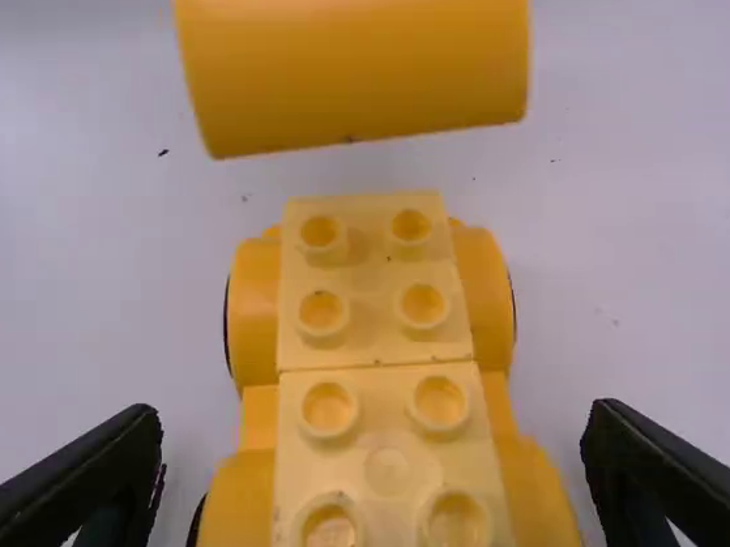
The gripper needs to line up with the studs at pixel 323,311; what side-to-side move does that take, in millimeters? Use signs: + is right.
-9

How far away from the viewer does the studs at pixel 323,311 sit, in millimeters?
87

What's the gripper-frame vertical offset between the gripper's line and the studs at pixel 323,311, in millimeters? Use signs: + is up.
25

